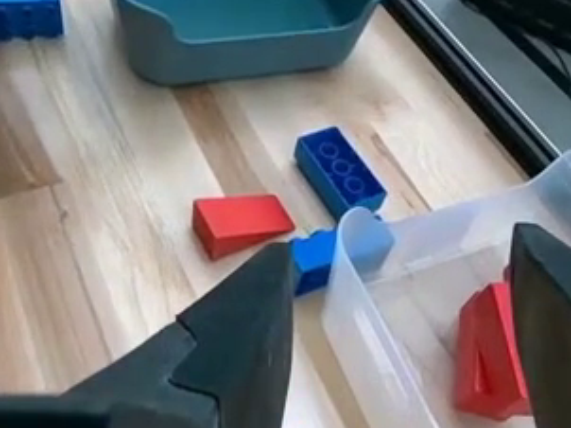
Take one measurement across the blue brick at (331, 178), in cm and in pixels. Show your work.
Actual span ≈ 3.9 cm
Edges: (314, 190), (359, 159)
Span in pixels = sqrt((359 - 314)^2 + (190 - 159)^2) = 55 px
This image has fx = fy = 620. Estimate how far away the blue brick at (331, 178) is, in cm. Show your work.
Depth = focal length * actual span / span in pixels = 620 * 3.9 / 55 = 44.0 cm
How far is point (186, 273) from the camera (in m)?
0.362
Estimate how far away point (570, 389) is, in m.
0.083
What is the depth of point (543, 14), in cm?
211.9
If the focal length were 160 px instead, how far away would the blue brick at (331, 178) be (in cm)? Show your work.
Depth = focal length * actual span / span in pixels = 160 * 3.9 / 55 = 11.3 cm
